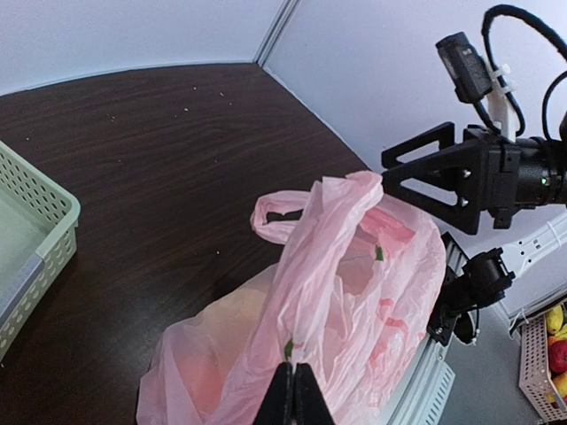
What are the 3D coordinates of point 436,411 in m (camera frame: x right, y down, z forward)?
(0.221, 0.289, 0.354)

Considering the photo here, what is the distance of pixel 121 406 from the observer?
20.6 cm

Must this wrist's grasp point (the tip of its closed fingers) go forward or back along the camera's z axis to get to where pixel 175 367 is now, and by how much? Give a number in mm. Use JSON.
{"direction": "forward", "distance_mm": 138}

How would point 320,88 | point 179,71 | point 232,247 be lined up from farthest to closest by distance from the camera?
point 320,88 → point 179,71 → point 232,247

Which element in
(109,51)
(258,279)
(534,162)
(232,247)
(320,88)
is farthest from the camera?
(320,88)

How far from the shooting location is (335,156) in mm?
629

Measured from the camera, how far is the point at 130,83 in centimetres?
46.3

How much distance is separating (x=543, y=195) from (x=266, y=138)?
466mm

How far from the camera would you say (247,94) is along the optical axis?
2.037ft

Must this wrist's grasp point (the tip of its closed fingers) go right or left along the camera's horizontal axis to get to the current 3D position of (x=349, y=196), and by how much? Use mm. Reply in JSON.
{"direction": "right", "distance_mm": 28}

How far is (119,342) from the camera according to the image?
0.241 metres

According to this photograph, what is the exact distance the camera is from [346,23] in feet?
2.011

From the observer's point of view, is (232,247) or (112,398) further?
(232,247)

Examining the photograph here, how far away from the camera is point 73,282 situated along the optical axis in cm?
24.8

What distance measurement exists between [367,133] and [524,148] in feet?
1.797

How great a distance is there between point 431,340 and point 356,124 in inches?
20.73

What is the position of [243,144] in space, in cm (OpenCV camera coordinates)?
(-8.4, -13.4, 50.4)

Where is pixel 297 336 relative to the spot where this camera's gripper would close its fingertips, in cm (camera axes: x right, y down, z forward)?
(0.1, -1.2, 0.9)

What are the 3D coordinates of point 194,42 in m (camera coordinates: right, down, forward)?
(-0.221, -0.408, 0.574)

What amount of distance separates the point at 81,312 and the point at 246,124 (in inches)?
17.05

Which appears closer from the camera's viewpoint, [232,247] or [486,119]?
[486,119]

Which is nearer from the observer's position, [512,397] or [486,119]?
[486,119]

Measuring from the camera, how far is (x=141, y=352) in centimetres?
24.7

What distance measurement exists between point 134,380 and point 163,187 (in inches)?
9.66

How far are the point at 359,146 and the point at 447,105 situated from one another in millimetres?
250

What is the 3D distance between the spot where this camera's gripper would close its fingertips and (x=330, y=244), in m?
0.057

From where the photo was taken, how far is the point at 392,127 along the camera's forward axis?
2.160 ft
